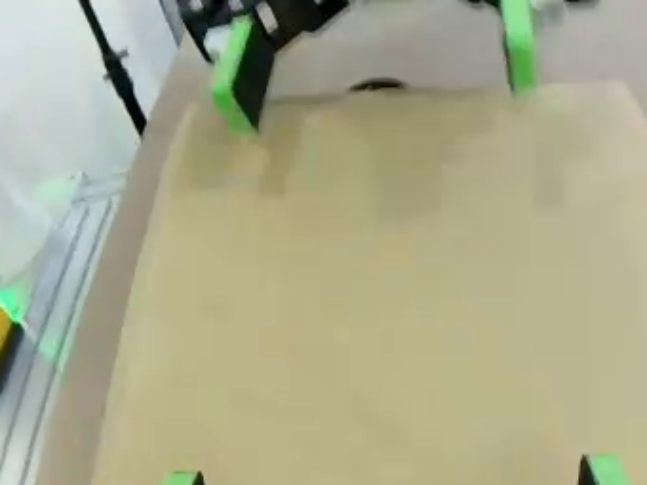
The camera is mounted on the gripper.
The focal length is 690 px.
Prompt: Tell me the distance from the viewpoint to the spot at (x=337, y=232). Measure in inches. Round it. Use a full sentence.
Response: Looking through the camera, the spot at (x=337, y=232) is about 8 in away.

Prompt: What distance separates the spot at (x=162, y=155) from the camera in inches? Round it. Use a full sentence.
Response: From the lens, the spot at (x=162, y=155) is about 20 in away.

Prompt: What's the distance from my viewpoint to the spot at (x=210, y=375) in inches? Round it. Use a full sentence.
Response: In camera coordinates, the spot at (x=210, y=375) has a depth of 7 in.

Prompt: From this vantage point, how far off is the spot at (x=75, y=193) in inches? Round it. Tell me briefly.
Response: The scene depth at the spot at (x=75, y=193) is 30 in.

Prompt: Find the difference in distance from the camera, the spot at (x=476, y=16) versus the spot at (x=501, y=478). Measure in inches. Round it. Use a full sentence.
Response: The range offset of the spot at (x=476, y=16) beyond the spot at (x=501, y=478) is 15 in.

Prompt: what is distance of the spot at (x=419, y=349) to the camera
Measure in inches. Round it. Use a full sentence.
Response: The photo places the spot at (x=419, y=349) at a depth of 7 in.

